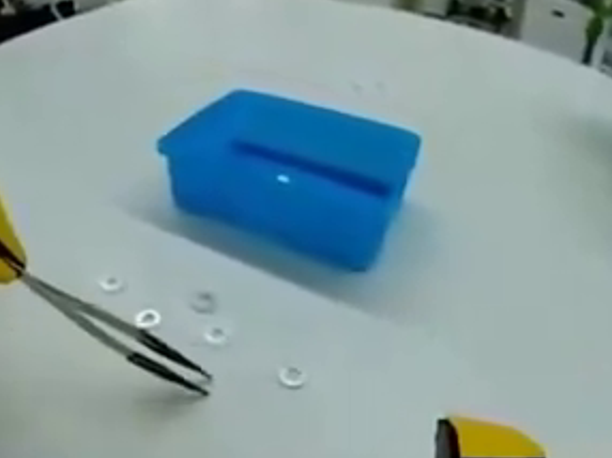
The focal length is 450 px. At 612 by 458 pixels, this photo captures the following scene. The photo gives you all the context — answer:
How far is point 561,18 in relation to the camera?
1966 millimetres

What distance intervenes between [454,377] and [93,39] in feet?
2.407

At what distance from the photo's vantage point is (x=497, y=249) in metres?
0.331

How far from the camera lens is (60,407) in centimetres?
19.2

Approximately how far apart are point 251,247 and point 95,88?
13.47 inches

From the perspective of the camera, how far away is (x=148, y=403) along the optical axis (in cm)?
20.6

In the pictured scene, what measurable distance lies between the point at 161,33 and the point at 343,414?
68.6cm

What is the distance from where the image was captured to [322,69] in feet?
1.915

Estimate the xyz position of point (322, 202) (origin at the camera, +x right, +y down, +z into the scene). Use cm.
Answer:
(1.0, -1.6, 27.6)

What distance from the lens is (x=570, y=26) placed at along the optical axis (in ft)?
6.442

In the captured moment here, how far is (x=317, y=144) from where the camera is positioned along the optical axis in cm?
37.4

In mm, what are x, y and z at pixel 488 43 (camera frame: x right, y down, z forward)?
(398, -368, 835)

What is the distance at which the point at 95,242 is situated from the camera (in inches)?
11.36

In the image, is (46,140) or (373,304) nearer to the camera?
(373,304)

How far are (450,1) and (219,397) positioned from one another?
433.1 centimetres

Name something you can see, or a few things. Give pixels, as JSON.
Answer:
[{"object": "container", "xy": [292, 172]}, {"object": "tweezers", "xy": [127, 330]}]

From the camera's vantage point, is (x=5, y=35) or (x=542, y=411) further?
(x=5, y=35)

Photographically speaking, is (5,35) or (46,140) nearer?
(46,140)
